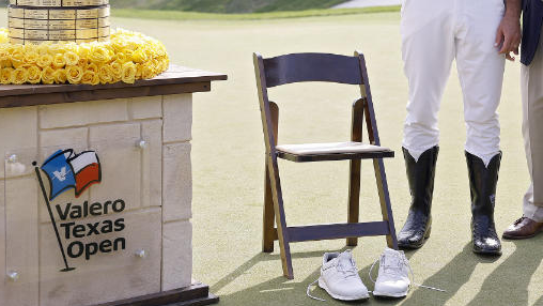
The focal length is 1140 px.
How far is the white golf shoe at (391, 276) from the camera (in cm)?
503.1
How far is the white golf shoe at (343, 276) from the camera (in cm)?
499.8
